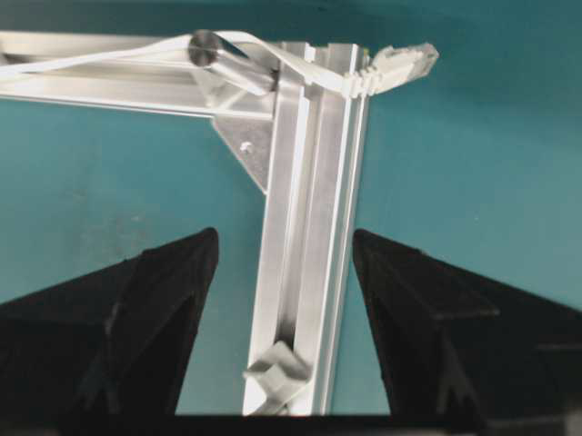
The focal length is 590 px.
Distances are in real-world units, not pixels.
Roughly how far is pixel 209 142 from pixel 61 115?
8.7 cm

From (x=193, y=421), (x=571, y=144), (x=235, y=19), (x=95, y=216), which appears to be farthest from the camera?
(x=95, y=216)

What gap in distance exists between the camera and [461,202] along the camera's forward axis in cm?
22.9

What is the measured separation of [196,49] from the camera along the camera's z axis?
17.7 centimetres

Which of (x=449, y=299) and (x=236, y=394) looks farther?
(x=236, y=394)

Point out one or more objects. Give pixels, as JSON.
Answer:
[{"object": "cable", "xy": [275, 51]}]

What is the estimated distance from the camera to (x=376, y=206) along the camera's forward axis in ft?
0.791

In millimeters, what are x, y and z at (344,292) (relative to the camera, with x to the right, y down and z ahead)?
(23, 27, 244)

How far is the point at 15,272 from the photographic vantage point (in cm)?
31.4

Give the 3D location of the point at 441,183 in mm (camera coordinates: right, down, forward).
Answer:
(60, -17, 232)

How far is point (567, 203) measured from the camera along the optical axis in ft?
0.710

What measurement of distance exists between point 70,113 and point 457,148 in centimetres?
18.8

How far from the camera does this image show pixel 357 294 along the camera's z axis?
24.5 cm

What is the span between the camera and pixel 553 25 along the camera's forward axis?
0.214 m

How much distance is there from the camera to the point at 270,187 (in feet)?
0.740

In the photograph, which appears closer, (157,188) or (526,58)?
(526,58)

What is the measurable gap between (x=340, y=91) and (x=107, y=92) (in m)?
0.102

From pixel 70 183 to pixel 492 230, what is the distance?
7.94 inches
